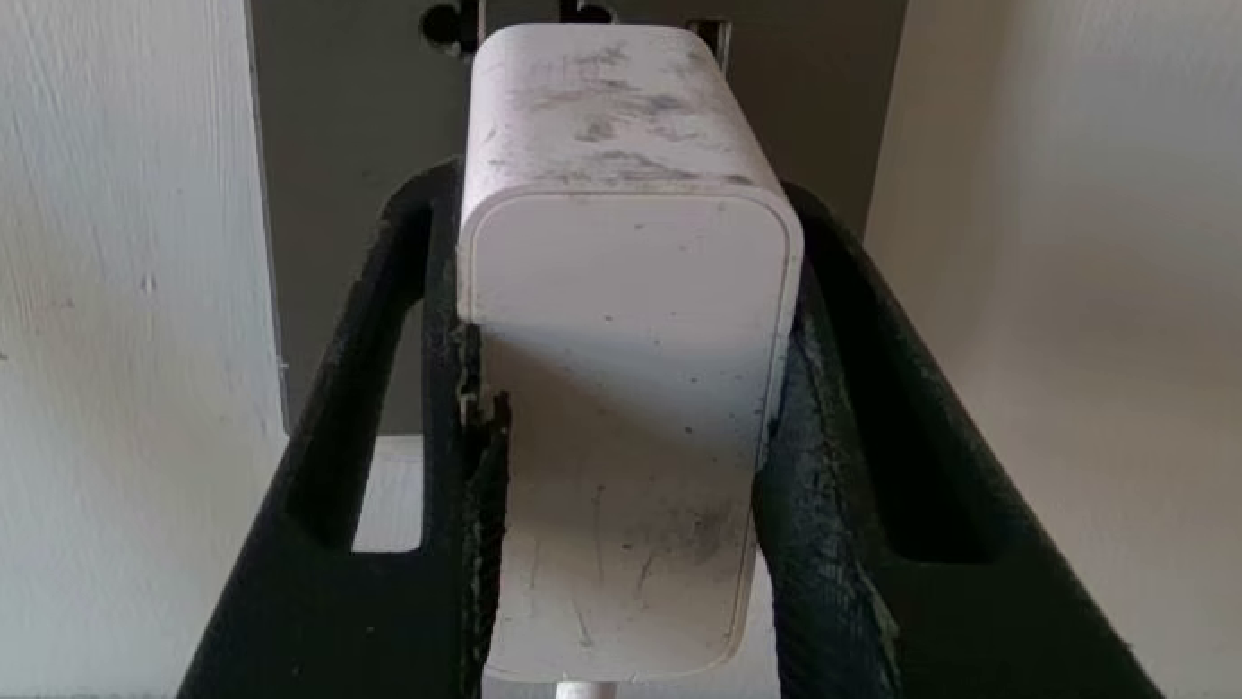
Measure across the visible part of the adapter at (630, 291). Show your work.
Physical size ~ 7.2 cm
Opposite edges: (630, 25), (630, 681)
Apparent size = 681 - 25 = 656 px
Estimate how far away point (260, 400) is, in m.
0.194
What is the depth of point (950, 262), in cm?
18.6
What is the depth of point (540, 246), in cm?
10.0
